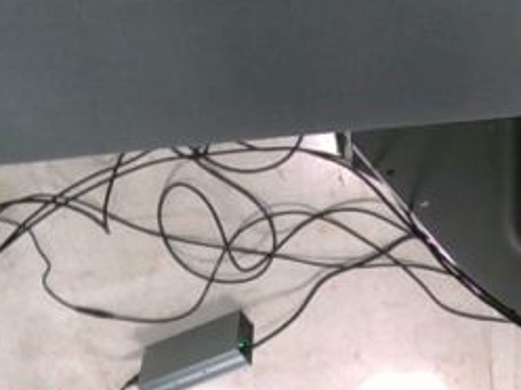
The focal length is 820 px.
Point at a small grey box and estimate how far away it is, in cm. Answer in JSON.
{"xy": [194, 357], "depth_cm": 140.9}
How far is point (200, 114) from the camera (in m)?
0.223
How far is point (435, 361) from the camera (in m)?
1.544
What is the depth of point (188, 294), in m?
1.412
